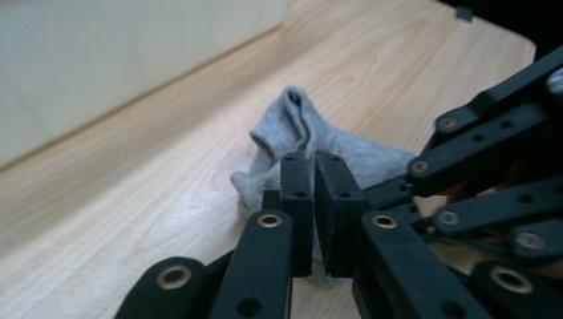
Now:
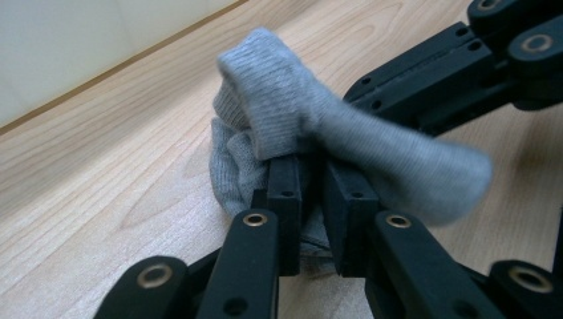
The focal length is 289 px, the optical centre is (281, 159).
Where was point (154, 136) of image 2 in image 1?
[163, 169]
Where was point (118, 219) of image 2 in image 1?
[133, 244]
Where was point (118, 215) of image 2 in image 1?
[133, 241]
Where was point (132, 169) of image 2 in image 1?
[143, 198]
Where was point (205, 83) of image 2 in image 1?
[207, 121]
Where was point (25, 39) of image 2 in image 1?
[59, 82]
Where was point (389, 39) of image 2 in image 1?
[365, 89]
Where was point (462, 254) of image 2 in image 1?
hidden
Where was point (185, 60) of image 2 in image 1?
[189, 99]
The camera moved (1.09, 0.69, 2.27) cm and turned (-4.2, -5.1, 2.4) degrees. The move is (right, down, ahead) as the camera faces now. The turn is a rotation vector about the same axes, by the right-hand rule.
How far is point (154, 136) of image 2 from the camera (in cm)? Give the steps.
In image 1: (163, 169)
Lens distortion: small
Without the rotation = (163, 169) rotated by (4.2, 5.1, -2.4) degrees = (192, 152)
Shift in x = 192 − 154 = 38 px
Pixels from centre = 192 − 281 = -89 px
Depth = (focal length × move right − pixels from centre × move ahead) ÷ shift = (289 × 1.09 − (-89) × 2.27) ÷ 38 = (315.01 − (-202.03)) ÷ 38 = 517.04 ÷ 38 = 13.6 cm
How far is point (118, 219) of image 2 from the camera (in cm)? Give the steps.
In image 1: (133, 244)
Lens distortion: small
Without the rotation = (133, 244) rotated by (4.2, 5.1, -2.4) degrees = (170, 224)
Shift in x = 170 − 118 = 52 px
Pixels from centre = 170 − 281 = -111 px
Depth = (focal length × move right − pixels from centre × move ahead) ÷ shift = (289 × 1.09 − (-111) × 2.27) ÷ 52 = (315.01 − (-251.97)) ÷ 52 = 566.98 ÷ 52 = 10.9 cm
